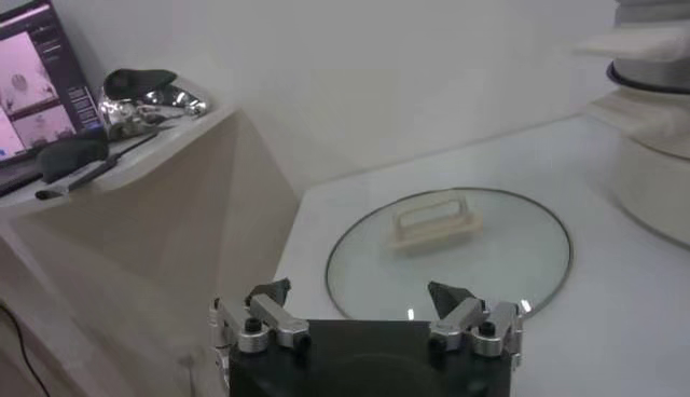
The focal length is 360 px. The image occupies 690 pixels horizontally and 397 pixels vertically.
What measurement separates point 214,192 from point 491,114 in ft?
1.936

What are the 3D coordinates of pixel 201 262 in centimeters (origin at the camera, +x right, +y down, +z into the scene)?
(-35.9, 15.4, 87.3)

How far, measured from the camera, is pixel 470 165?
59.9cm

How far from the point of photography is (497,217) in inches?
17.84

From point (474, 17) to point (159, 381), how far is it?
1.281 metres

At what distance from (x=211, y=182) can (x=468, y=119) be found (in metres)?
0.544

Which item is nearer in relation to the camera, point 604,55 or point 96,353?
point 604,55

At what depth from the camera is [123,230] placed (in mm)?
844

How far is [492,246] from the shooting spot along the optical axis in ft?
1.338

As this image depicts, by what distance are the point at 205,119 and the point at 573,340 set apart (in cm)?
55.7

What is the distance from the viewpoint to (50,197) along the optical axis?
0.360 m

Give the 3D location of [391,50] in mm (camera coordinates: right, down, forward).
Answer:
(79, -261, 618)

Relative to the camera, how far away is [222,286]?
0.903 metres

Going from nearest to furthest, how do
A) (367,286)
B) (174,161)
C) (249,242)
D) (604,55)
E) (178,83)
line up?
(604,55) → (367,286) → (178,83) → (174,161) → (249,242)

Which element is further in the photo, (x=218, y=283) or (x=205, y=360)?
(x=205, y=360)

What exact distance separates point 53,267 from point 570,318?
3.711 ft

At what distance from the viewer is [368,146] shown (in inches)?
27.61

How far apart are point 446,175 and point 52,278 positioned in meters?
1.026

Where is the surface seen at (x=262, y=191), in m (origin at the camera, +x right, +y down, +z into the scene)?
(-0.182, -0.019, 0.770)

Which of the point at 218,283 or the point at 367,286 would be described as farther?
the point at 218,283

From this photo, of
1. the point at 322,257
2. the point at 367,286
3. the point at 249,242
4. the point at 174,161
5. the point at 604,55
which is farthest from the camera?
the point at 249,242

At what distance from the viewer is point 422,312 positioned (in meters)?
0.358

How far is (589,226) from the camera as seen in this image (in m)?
0.389
